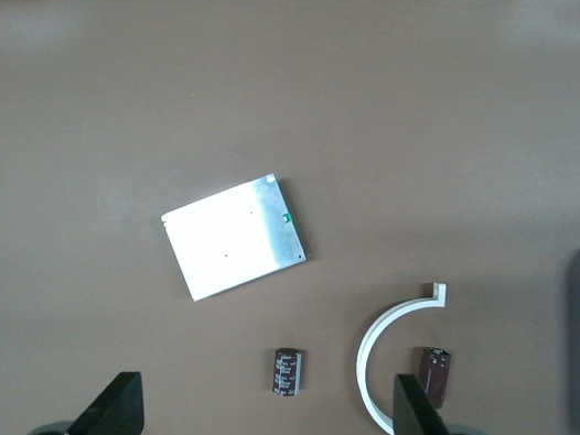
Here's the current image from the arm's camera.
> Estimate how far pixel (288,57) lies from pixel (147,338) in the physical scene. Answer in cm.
Around 36.5 cm
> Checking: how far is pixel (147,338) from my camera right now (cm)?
Around 49.8 cm
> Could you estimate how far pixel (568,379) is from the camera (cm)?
Around 47.4 cm
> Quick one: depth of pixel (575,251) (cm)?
Around 47.6 cm
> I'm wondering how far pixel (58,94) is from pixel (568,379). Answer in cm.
Around 67.6 cm
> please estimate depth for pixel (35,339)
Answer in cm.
Around 50.4 cm
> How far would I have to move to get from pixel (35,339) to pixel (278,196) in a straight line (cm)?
Around 34.1 cm
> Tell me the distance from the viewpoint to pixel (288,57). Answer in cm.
Around 49.4 cm
